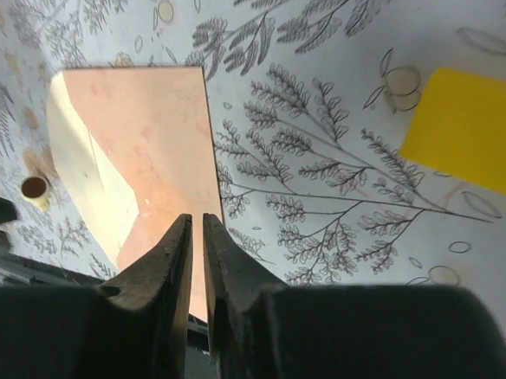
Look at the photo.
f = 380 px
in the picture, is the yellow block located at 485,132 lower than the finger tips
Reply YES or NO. NO
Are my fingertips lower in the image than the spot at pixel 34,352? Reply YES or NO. NO
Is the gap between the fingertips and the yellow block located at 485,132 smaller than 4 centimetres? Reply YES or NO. NO
